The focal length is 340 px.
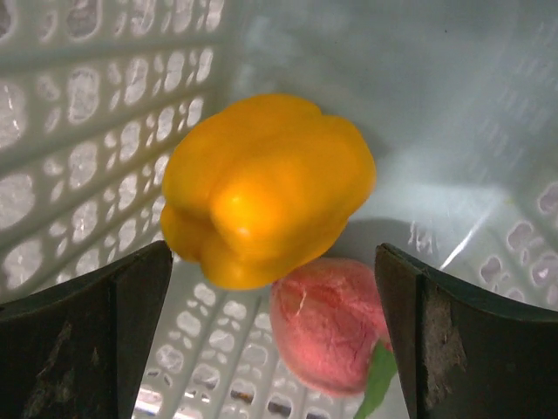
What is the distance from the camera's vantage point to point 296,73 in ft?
0.55

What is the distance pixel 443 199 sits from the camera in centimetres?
18.2

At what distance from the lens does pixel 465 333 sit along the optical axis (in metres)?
0.07

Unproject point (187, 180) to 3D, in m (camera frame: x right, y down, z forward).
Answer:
(-0.037, -0.010, 0.130)

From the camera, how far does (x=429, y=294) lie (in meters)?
0.09

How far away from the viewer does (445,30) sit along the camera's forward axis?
0.471ft

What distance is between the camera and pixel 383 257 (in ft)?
0.44

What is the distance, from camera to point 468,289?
0.09 metres

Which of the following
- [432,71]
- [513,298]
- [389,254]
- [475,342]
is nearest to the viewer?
[475,342]

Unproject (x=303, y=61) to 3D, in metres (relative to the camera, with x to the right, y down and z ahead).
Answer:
(0.009, -0.070, 0.165)

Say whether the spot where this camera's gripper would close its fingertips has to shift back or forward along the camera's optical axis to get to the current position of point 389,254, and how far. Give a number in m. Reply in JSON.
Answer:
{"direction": "back", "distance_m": 0.021}

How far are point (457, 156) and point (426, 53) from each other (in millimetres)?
52

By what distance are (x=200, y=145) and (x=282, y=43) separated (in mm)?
69

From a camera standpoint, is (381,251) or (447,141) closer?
(381,251)

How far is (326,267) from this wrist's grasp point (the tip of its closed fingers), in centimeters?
4.5

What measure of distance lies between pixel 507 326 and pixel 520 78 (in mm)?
131

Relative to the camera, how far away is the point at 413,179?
17.9 cm

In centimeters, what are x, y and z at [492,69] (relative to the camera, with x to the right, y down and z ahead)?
(9.0, -6.0, 14.7)

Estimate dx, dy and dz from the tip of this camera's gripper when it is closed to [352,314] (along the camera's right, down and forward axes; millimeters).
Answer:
(35, 35, 14)

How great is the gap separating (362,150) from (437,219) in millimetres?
67

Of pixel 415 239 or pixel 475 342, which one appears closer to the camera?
pixel 475 342

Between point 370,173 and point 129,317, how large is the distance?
114mm

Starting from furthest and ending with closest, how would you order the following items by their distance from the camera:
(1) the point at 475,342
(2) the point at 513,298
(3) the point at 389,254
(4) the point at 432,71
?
1. (2) the point at 513,298
2. (4) the point at 432,71
3. (3) the point at 389,254
4. (1) the point at 475,342

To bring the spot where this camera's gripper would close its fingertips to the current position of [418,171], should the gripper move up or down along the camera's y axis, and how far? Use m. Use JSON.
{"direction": "up", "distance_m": 0.035}

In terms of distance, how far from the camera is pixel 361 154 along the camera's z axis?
0.15 metres

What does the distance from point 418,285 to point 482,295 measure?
0.059ft

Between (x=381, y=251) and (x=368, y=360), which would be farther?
(x=368, y=360)
